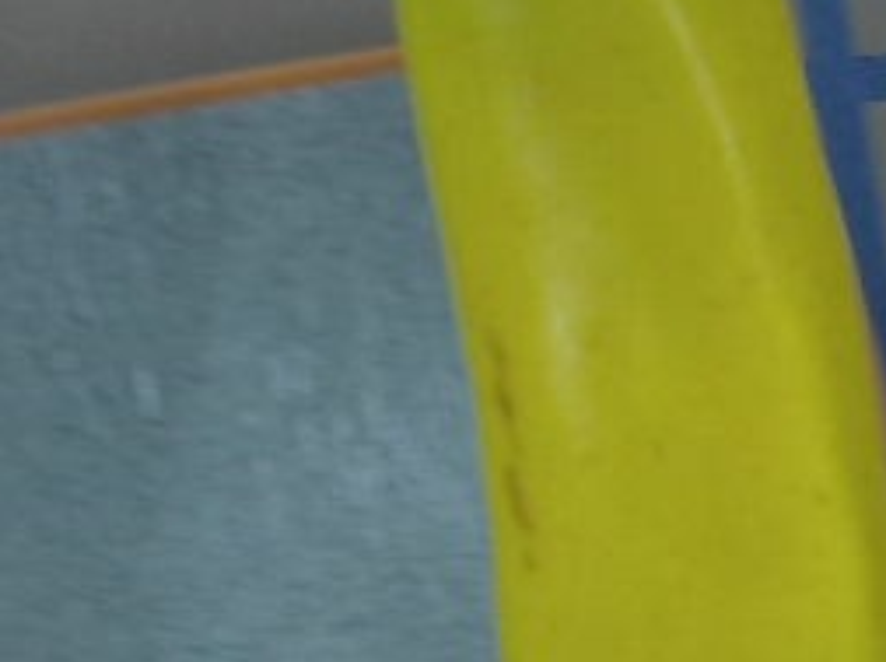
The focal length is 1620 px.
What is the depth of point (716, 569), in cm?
14.5
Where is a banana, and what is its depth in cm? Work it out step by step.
Pixel: (625, 457)
Opposite edges: (478, 408), (869, 345)
Apparent size = √((869 - 478)² + (408 - 345)²) = 396 px
Actual size ≈ 3.7 cm
Depth = focal length × actual size / apparent size = 1620 × 3.7 / 396 = 15.1 cm
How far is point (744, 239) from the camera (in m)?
0.147
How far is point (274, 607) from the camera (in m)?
0.262
